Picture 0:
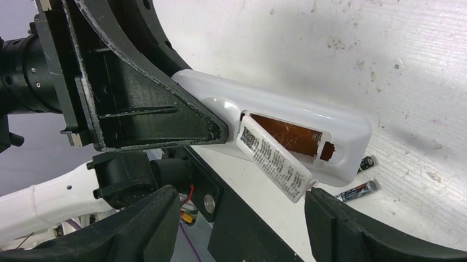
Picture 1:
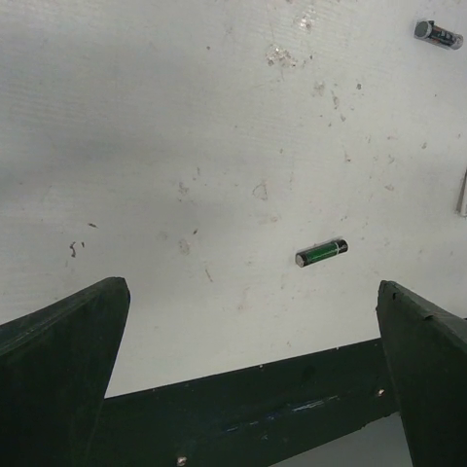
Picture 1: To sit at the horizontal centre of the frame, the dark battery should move left.
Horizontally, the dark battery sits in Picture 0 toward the right.
